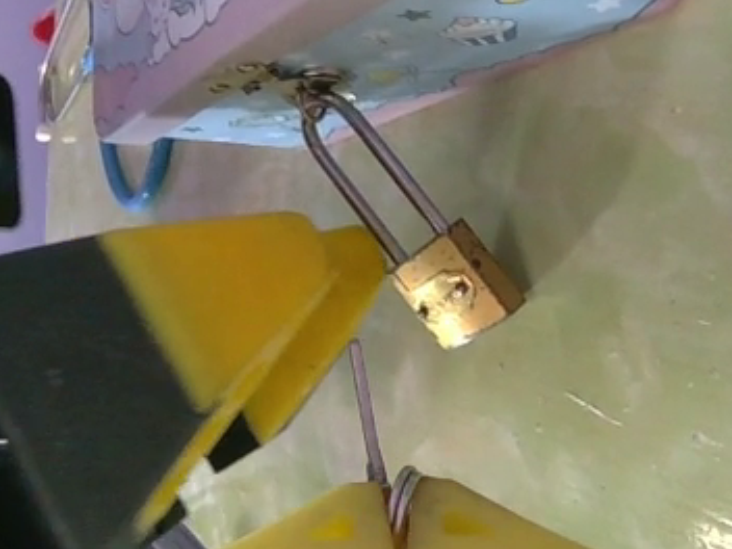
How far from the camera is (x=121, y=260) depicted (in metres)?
0.14

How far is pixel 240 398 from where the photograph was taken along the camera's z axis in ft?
0.48

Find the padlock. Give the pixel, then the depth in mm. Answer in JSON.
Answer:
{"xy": [456, 290], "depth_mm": 198}

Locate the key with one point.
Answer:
(369, 419)

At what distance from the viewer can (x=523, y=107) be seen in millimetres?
199

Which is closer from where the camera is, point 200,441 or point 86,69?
point 200,441

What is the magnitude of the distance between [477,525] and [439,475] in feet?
0.50

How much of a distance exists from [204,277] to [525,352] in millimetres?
92

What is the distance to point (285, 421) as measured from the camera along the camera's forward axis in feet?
0.75

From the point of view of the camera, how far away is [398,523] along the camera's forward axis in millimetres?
82

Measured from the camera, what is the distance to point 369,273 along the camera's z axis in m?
0.22

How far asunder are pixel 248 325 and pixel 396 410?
11.6 cm

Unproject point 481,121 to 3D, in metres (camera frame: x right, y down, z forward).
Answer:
(0.031, -0.041, 0.213)

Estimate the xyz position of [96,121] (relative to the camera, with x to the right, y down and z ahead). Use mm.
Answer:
(-85, -48, 254)

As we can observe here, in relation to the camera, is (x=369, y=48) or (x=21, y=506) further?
(x=369, y=48)

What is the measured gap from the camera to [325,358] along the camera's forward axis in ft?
0.73

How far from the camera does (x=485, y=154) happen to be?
212 millimetres

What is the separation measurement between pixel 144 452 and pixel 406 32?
0.315 ft

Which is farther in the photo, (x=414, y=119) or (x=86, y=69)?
(x=86, y=69)
